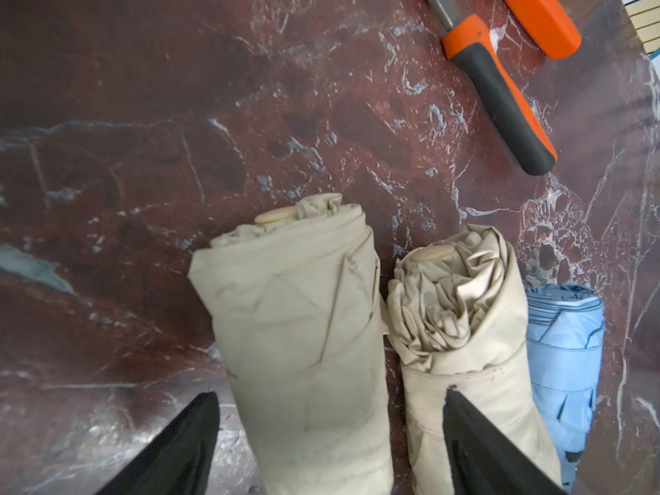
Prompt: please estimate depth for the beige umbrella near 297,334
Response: Roughly 7.9 cm

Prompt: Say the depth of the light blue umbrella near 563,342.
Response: Roughly 17.9 cm

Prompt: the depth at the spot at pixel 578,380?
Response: Roughly 18.2 cm

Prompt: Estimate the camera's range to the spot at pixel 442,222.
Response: Roughly 17.4 cm

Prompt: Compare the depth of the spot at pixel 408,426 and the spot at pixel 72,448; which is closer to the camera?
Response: The spot at pixel 72,448

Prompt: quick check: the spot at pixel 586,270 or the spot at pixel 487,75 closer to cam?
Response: The spot at pixel 487,75

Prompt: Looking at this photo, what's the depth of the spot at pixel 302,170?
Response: Roughly 13.1 cm

